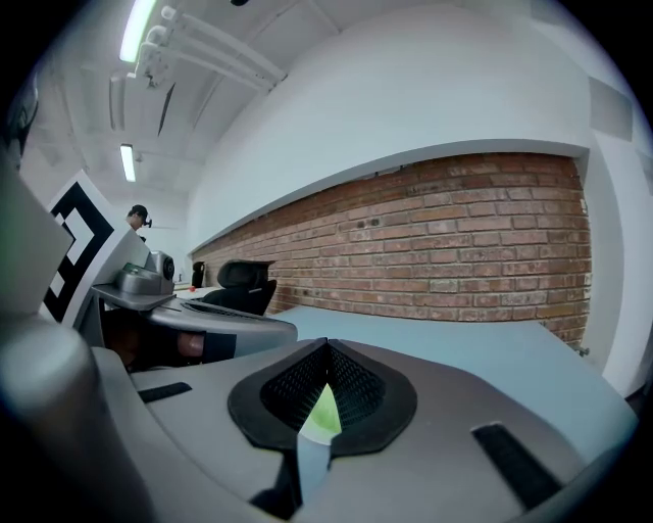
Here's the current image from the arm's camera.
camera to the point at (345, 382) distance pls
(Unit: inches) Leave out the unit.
3.1
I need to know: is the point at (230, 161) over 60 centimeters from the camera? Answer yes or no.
yes
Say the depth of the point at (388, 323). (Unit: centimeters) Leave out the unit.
59.0
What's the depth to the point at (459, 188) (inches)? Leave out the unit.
18.2
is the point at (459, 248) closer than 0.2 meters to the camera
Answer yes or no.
no
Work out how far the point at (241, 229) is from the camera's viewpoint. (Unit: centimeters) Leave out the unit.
140.3
